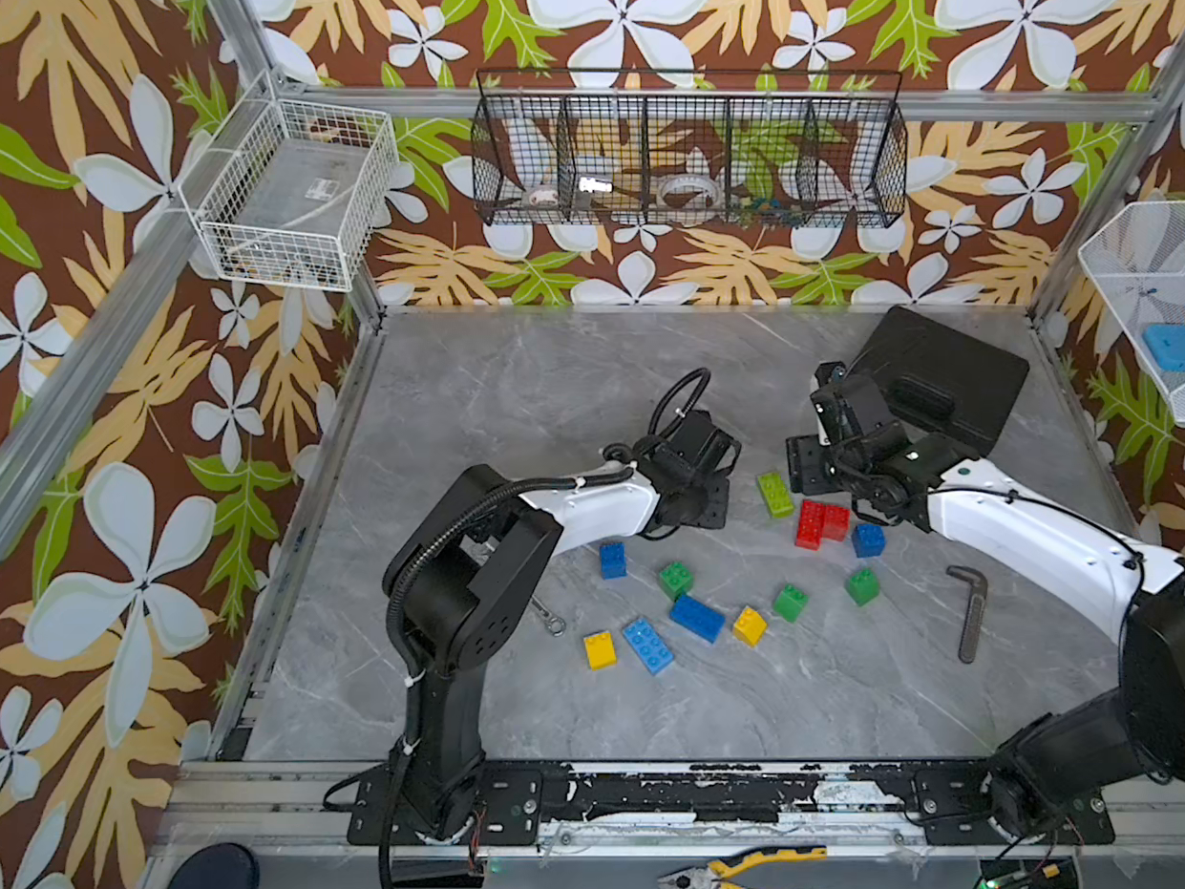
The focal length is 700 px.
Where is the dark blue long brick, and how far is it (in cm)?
(708, 622), 87.7 cm
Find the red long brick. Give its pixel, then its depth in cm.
(817, 523), 94.9 cm
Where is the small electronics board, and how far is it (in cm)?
(1044, 881), 73.3 cm
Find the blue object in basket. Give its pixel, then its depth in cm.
(1176, 347), 82.3 cm
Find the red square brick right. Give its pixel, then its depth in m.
(835, 520), 0.939 m
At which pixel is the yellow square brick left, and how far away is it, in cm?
(601, 650), 84.7 cm
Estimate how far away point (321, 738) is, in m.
0.811
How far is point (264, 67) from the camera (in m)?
0.897
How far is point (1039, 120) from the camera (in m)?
0.988
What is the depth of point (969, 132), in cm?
100.6
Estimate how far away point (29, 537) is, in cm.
58.9
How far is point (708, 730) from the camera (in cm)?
81.2
